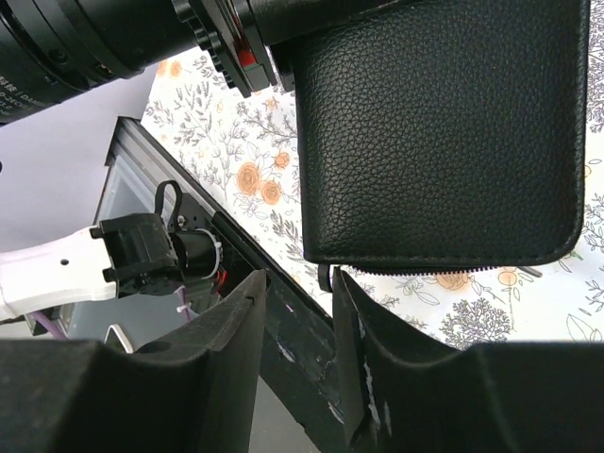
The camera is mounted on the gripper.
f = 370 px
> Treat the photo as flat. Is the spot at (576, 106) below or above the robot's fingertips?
above
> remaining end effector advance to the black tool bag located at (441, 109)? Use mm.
29
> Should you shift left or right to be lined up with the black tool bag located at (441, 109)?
right
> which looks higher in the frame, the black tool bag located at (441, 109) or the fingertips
the black tool bag located at (441, 109)
